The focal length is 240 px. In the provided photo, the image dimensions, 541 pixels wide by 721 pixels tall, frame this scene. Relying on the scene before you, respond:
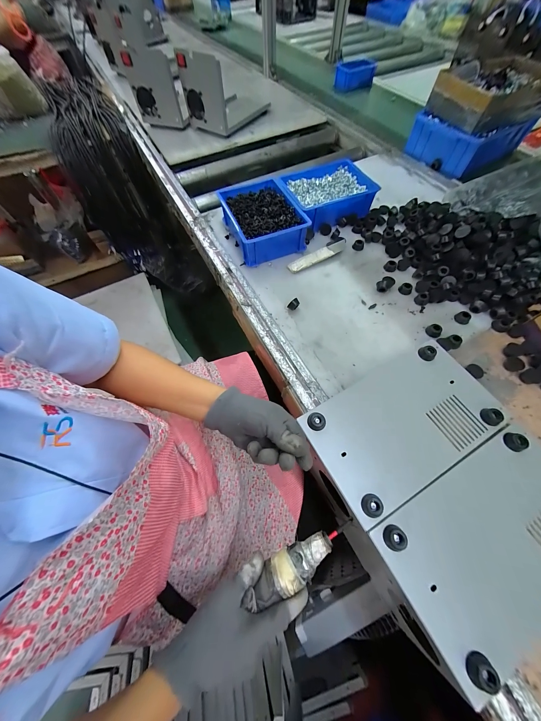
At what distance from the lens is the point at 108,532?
0.18 m

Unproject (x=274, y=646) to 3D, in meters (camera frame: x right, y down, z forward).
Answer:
(0.007, 0.549, 0.453)

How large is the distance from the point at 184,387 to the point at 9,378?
0.564ft

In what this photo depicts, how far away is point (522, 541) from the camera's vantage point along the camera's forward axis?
0.887ft

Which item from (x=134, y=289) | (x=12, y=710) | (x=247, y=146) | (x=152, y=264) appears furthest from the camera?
(x=152, y=264)

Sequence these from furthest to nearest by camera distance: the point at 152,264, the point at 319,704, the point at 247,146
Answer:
the point at 152,264 > the point at 247,146 > the point at 319,704

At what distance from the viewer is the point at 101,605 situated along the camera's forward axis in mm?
174

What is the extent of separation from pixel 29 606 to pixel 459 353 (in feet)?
1.78

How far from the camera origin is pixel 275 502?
409 millimetres

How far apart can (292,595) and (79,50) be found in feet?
8.17

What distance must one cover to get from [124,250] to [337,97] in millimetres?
1044

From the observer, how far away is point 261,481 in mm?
432

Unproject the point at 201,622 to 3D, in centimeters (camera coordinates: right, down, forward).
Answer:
(-7.3, 27.7, 25.0)

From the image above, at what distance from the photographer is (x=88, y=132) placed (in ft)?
2.66

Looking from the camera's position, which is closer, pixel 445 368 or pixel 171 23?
pixel 445 368

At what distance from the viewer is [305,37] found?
4.924 feet

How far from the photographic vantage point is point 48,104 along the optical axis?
884 mm

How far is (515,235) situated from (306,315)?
44.6 centimetres

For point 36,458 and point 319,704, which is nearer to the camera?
point 36,458

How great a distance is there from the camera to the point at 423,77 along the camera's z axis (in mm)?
1014

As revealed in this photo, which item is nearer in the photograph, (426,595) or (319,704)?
(426,595)

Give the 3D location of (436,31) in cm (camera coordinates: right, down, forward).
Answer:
(99.5, -197.9, 141.9)

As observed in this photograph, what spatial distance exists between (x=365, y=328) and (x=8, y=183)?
1817 mm
